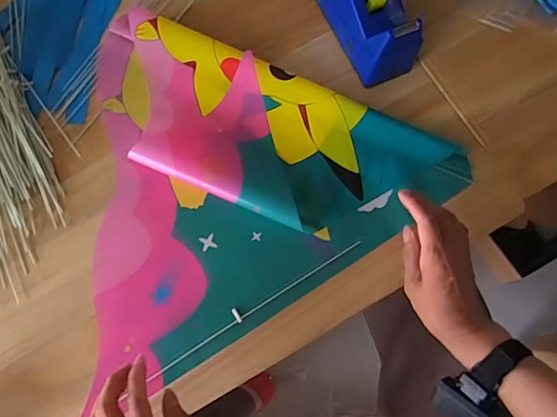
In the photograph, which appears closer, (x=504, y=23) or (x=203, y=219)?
(x=203, y=219)

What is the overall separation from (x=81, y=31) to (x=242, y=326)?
465 millimetres

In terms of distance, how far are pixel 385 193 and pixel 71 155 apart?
40.5 centimetres

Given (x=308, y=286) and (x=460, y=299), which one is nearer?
(x=460, y=299)

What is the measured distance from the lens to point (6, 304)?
0.527 metres

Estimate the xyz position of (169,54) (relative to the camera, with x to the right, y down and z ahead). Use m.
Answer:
(-0.148, -0.210, 0.615)

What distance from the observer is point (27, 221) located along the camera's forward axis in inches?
21.75

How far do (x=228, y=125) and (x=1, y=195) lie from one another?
296mm

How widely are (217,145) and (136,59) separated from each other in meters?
0.175

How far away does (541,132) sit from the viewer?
57.9 cm

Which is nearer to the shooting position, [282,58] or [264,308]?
[264,308]

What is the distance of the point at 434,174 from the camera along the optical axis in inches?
23.03

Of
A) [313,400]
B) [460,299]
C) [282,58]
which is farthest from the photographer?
[313,400]

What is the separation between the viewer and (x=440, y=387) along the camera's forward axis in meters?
0.466

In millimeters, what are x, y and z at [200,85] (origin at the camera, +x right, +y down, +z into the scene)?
(-106, -165, 610)

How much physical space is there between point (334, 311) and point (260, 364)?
114 mm

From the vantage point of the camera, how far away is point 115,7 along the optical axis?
2.130ft

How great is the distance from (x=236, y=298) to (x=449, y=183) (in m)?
0.307

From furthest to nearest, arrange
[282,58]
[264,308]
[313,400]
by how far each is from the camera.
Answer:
[313,400] > [282,58] > [264,308]

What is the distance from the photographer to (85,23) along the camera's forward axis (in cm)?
63.8

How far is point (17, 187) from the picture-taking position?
1.836ft

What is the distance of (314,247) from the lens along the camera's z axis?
55.9 centimetres

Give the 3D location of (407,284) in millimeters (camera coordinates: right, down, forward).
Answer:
(140, 83, 497)
